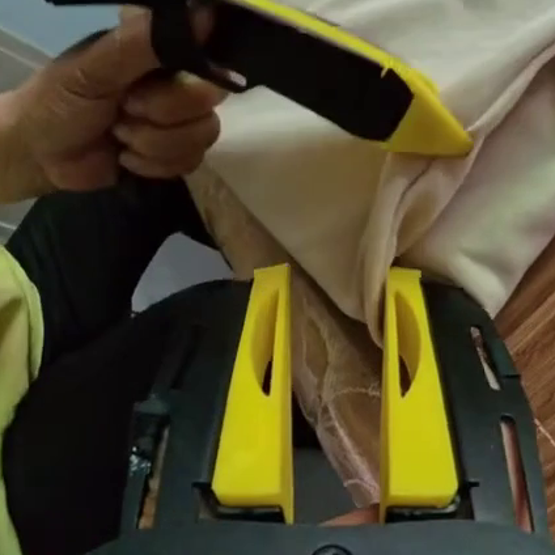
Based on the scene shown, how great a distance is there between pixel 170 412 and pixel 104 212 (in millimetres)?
531

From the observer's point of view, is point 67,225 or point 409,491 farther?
point 67,225

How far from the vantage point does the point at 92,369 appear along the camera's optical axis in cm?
33.6

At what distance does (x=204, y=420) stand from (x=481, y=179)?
15.1cm

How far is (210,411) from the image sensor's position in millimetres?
76

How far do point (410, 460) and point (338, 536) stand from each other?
0.023 metres

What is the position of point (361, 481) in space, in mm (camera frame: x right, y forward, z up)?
(45, 185, -118)

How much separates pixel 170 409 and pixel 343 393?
0.146 m

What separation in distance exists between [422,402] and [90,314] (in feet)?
1.883

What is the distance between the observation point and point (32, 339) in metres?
0.427

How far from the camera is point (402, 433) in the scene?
6.6 cm

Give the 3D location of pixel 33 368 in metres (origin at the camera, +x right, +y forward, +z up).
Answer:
(-0.318, 0.408, -0.112)

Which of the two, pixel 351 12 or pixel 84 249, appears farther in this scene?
pixel 84 249

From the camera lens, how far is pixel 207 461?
0.218ft

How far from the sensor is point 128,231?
0.557m

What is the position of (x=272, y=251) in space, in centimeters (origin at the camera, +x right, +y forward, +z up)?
(-0.4, 26.1, 1.9)

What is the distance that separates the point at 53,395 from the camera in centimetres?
34.5

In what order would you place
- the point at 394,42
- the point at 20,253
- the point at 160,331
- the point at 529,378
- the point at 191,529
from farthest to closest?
1. the point at 20,253
2. the point at 160,331
3. the point at 394,42
4. the point at 529,378
5. the point at 191,529

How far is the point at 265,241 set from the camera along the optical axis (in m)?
0.270

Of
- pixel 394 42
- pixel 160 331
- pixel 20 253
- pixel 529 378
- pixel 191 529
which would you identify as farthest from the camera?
pixel 20 253

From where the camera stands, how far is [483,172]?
14.5 centimetres

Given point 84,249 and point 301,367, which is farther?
point 84,249

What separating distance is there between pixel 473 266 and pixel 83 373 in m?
0.363
